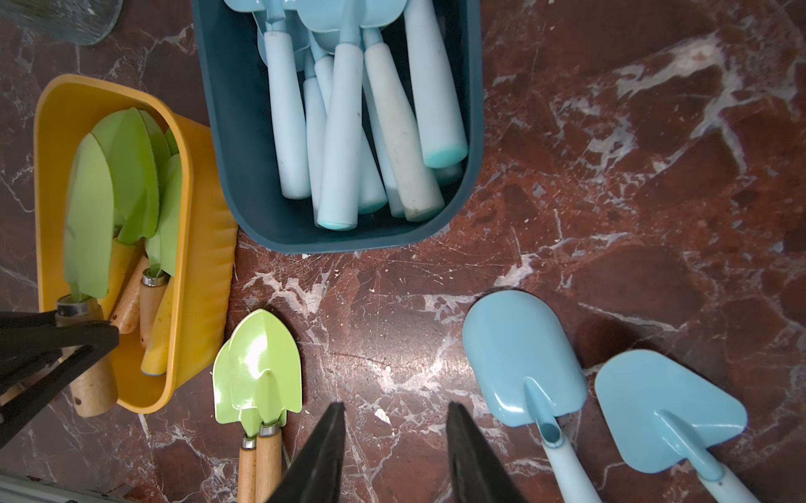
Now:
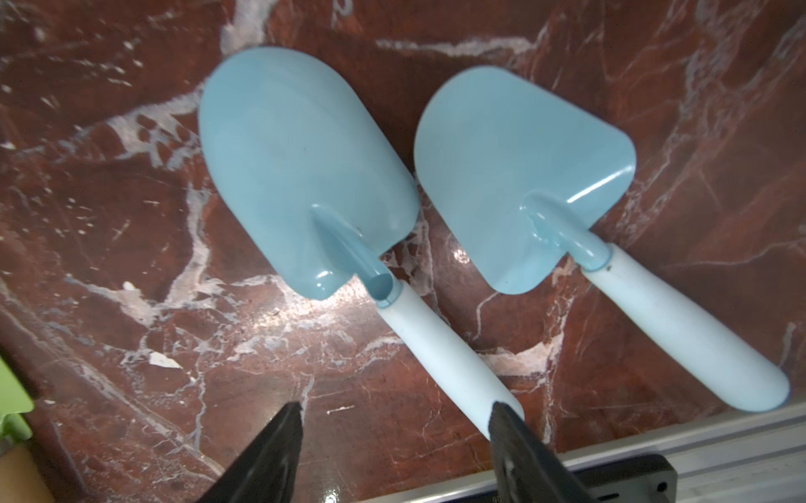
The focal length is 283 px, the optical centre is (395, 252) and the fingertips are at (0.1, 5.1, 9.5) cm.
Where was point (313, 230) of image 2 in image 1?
[522, 389]
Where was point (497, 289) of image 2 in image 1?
[625, 461]
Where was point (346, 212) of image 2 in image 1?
[545, 387]
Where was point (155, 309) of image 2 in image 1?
[395, 385]
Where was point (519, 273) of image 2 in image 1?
[646, 459]
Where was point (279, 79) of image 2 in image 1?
[521, 308]
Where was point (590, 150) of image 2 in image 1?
[710, 404]
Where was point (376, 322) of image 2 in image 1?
[528, 448]
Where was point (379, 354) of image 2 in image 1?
[522, 470]
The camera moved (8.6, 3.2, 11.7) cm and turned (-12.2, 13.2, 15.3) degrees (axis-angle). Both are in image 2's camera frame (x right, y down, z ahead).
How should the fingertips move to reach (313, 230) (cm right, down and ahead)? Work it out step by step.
Same point in image 1: (522, 389)
Lens distortion: small
Corrected for the turn = (522, 389) rotated by (12.2, -13.2, -15.3) degrees = (464, 289)
Disparity in x = 464 − 313 = 151 px
Pixels from centre = 464 − 395 = 69 px
Depth = (focal length × move right − pixels from centre × move ahead) ÷ disparity = (283 × 8.6 − 69 × 11.7) ÷ 151 = (2433.8 − 807.3) ÷ 151 = 1626.5 ÷ 151 = 10.8 cm
Right of the camera = (x − centre x) × depth ÷ focal length = (313 − 395) × 10.8 ÷ 283 = -3.1 cm
Down from the camera = (y − centre y) × depth ÷ focal length = (230 − 252) × 10.8 ÷ 283 = -0.8 cm
From the fingertips = (right, down, depth) − fingertips = (-3.1, -0.8, 10.8) − (0.1, 5.1, 9.5) = (-3.2, -5.9, 1.3) cm
Is that point where the fingertips would close? no
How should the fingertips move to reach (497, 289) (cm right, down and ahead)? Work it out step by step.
Same point in image 1: (625, 461)
Lens distortion: small
Corrected for the turn = (625, 461) rotated by (12.2, -13.2, -15.3) degrees = (546, 316)
Disparity in x = 546 − 497 = 49 px
Pixels from centre = 546 − 395 = 151 px
Depth = (focal length × move right − pixels from centre × move ahead) ÷ disparity = (283 × 8.6 − 151 × 11.7) ÷ 49 = (2433.8 − 1766.7) ÷ 49 = 667.1 ÷ 49 = 13.6 cm
Right of the camera = (x − centre x) × depth ÷ focal length = (497 − 395) × 13.6 ÷ 283 = 4.9 cm
Down from the camera = (y − centre y) × depth ÷ focal length = (289 − 252) × 13.6 ÷ 283 = 1.8 cm
From the fingertips = (right, down, depth) − fingertips = (4.9, 1.8, 13.6) − (0.1, 5.1, 9.5) = (4.8, -3.3, 4.1) cm
Is that point where the fingertips would close? no
